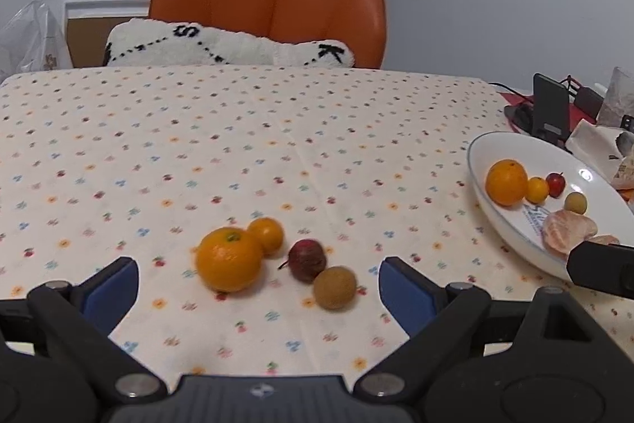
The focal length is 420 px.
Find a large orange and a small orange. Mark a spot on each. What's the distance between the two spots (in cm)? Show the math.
Large orange: at (229, 253), depth ≈ 22.7 cm
Small orange: at (266, 230), depth ≈ 26.2 cm
Offset across the image ≈ 2.2 cm
Depth offset = 26.2 - 22.7 = 3.5 cm
Distance = √(offset across the image² + depth offset²) = √(2.2² + 3.5²) = 4.1 cm
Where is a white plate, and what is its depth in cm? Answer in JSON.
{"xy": [510, 144], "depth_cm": 37.4}
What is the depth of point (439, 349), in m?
0.068
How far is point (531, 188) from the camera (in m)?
0.336
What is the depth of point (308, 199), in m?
0.321
